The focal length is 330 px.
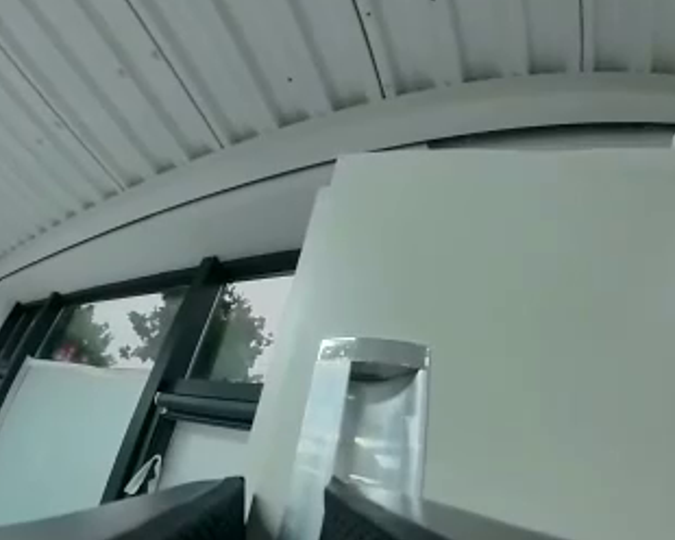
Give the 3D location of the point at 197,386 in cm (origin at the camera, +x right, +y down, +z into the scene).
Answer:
(-49.9, 41.2, 105.5)

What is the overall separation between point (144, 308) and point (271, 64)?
1361 mm

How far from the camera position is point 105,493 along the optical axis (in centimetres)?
80.4

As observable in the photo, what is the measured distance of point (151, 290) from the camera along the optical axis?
1694 mm

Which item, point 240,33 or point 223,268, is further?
point 223,268

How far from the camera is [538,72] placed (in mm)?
1060

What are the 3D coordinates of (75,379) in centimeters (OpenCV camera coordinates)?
(-146.6, 58.3, 142.2)

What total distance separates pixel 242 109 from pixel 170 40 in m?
0.403

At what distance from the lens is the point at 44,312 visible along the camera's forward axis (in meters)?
1.994

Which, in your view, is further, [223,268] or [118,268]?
[118,268]

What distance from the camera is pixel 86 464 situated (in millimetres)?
1016

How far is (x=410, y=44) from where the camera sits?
42.36 inches

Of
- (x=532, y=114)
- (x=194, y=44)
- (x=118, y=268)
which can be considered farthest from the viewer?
(x=118, y=268)

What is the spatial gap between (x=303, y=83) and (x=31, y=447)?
2.296 meters

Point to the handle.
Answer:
(353, 419)

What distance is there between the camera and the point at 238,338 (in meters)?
1.273

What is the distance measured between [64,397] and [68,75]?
168.6cm

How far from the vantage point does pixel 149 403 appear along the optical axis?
3.376 ft
